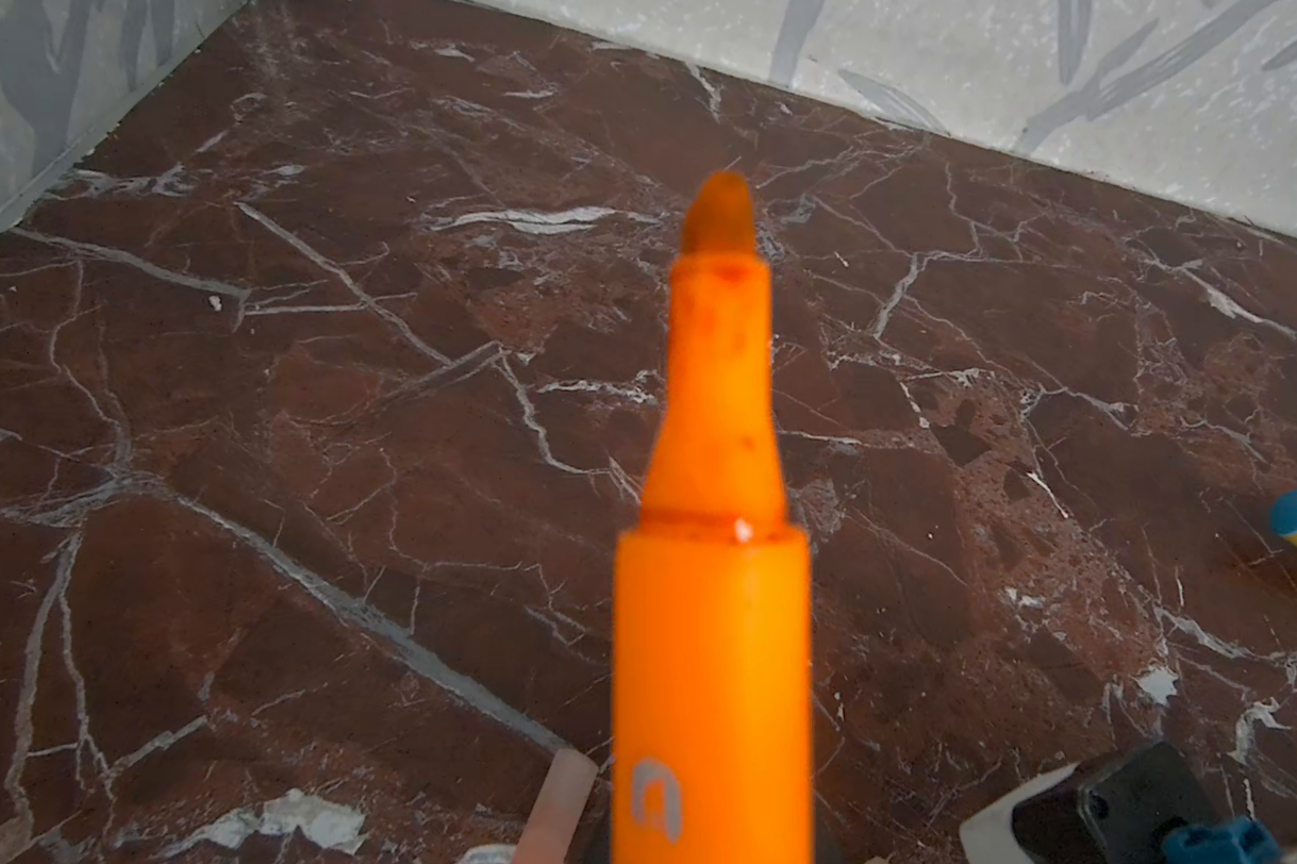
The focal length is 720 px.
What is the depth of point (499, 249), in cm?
38.1
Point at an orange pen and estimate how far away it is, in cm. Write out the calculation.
Pixel: (729, 804)
Edge pixels: (615, 604), (809, 604)
Apparent size = 809 − 615 = 194 px
Real size ≈ 1.4 cm
Distance = focal length × real size / apparent size = 720 × 1.4 / 194 = 5.2 cm
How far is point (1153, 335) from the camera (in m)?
0.460
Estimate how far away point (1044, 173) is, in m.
0.539
